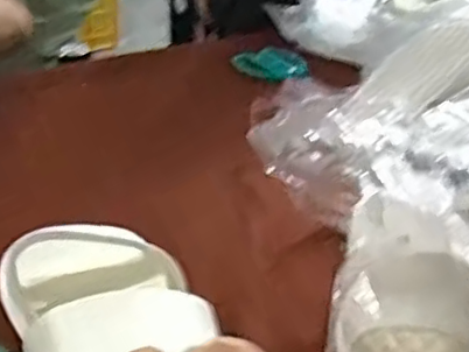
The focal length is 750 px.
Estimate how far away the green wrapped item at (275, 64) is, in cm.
95.9
